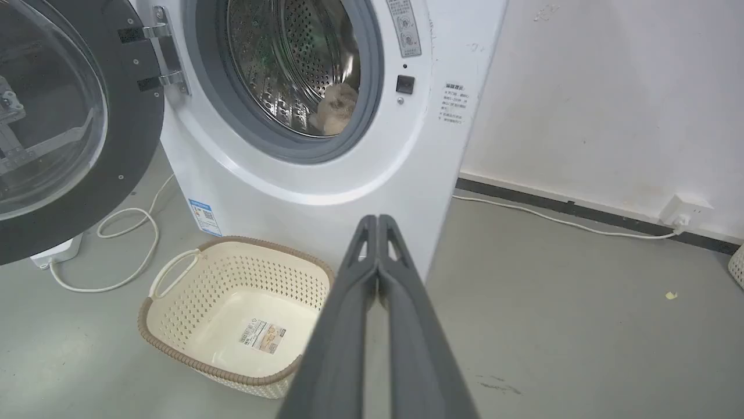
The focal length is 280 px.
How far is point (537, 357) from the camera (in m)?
0.575
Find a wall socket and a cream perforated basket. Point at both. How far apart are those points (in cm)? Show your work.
Wall socket: at (688, 207), depth ≈ 76.2 cm
Cream perforated basket: at (228, 320), depth ≈ 59.7 cm
Gap across the image ≈ 123.3 cm
Depth gap = 76.2 − 59.7 = 16.5 cm
Total distance = √(gap across the image² + depth gap²) = √(123.3² + 16.5²) = 124.4 cm
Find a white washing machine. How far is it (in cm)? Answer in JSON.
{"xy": [298, 159], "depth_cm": 51.1}
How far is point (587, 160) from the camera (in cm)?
81.2
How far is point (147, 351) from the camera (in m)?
0.543
